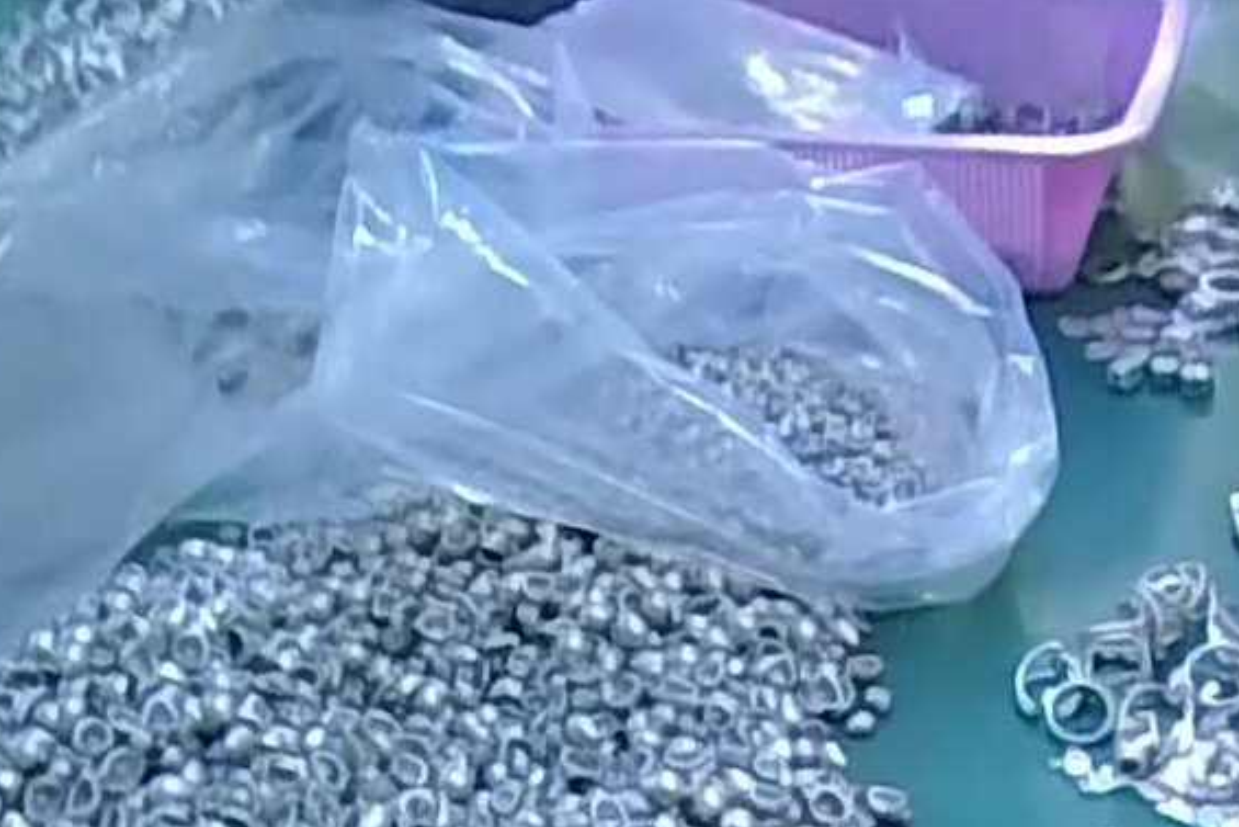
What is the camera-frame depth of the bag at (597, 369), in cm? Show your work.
Edges: (324, 314), (1058, 420)
Physical size across the line of sight ≈ 24.6 cm
Size in pixels = √((1058 - 324)² + (420 - 314)²) = 742 px
Focal length ≈ 1650 px
Depth = focal length · physical size / size in pixels = 1650 · 24.6 / 742 = 54.7 cm
